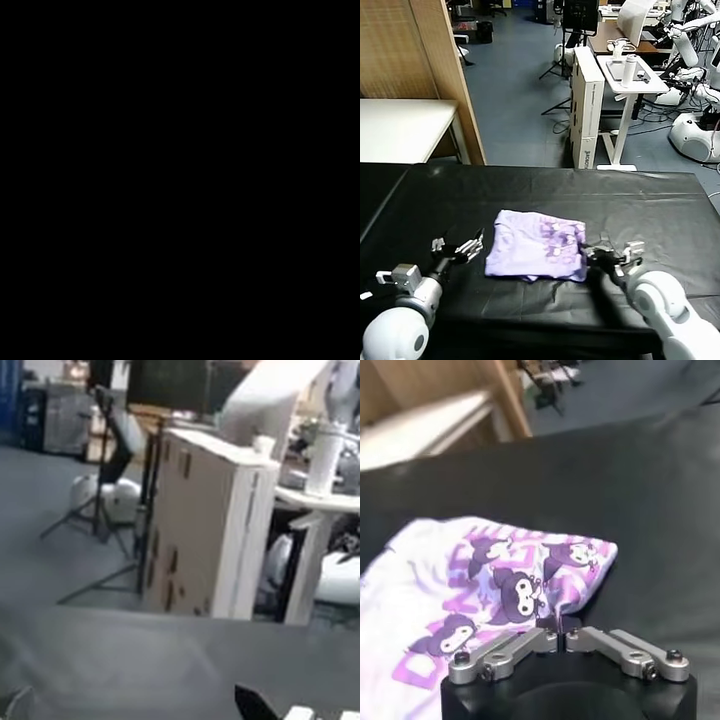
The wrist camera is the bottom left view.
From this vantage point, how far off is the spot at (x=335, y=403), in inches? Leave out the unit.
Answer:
117.9
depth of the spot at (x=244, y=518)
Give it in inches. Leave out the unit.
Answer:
54.2
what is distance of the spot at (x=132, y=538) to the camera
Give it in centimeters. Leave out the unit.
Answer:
370.3
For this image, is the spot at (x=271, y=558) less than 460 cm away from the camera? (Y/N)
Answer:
Y
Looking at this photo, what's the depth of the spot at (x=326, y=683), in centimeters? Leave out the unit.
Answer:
56.0
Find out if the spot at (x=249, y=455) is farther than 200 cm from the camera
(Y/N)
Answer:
N
